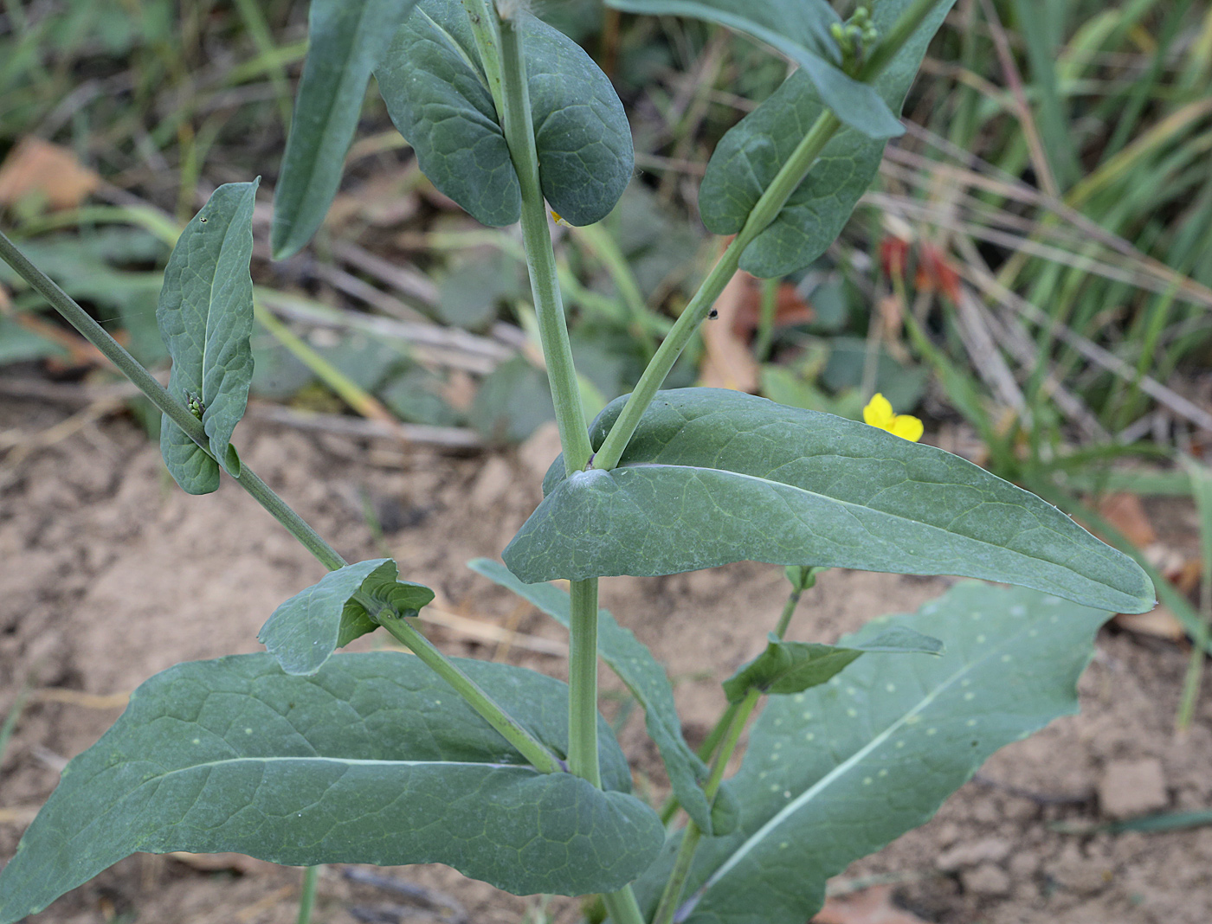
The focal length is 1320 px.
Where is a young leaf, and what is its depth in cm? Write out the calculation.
Position in the image: (803, 505)
Opposite edges: (547, 481), (1143, 573)
Apparent span = sqrt((1143 - 547)^2 + (573 - 481)^2) = 603 px
True span: about 12.5 cm
Distance from the camera = focal length * true span / apparent span = 1320 * 12.5 / 603 = 27.4 cm
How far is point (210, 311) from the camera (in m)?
0.289
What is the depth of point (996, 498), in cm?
26.9
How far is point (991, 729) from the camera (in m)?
0.393
